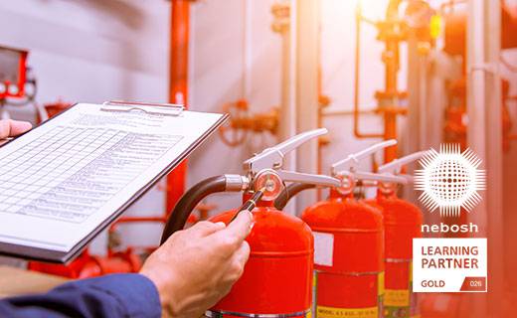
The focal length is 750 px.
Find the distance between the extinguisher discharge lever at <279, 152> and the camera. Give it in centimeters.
Roughly 114.1 centimeters
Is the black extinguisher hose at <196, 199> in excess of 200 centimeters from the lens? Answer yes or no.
No
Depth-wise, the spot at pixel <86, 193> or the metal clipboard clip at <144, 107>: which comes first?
The spot at pixel <86, 193>
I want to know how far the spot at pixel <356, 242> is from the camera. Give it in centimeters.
Roughly 126.4 centimeters
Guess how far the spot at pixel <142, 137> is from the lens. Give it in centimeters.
Roughly 100.4 centimeters
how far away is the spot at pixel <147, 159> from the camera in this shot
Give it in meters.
Roughly 0.950 meters
